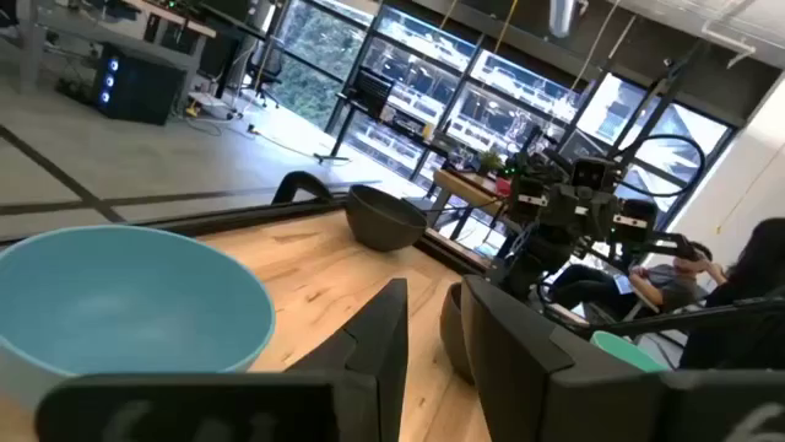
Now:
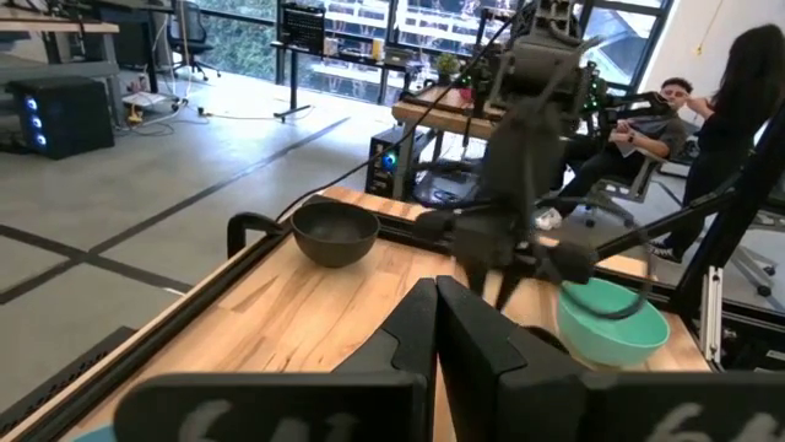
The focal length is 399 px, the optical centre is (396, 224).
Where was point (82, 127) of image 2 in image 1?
[145, 99]
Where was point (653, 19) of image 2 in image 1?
[678, 189]
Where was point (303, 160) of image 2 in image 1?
hidden
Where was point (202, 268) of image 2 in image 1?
hidden
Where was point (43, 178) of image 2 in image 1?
[90, 128]
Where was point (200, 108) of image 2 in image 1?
[251, 125]
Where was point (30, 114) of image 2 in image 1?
[107, 73]
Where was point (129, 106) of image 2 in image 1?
[191, 100]
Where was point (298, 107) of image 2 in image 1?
[338, 156]
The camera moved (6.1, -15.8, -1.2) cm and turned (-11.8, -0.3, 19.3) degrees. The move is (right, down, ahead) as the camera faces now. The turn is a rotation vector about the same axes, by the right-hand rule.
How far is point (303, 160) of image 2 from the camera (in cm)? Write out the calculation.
Same point in image 1: hidden, so can't triangulate
Depth ≈ 353.8 cm
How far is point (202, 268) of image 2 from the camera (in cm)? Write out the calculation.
Same point in image 1: hidden, so can't triangulate
Depth ≈ 199.7 cm
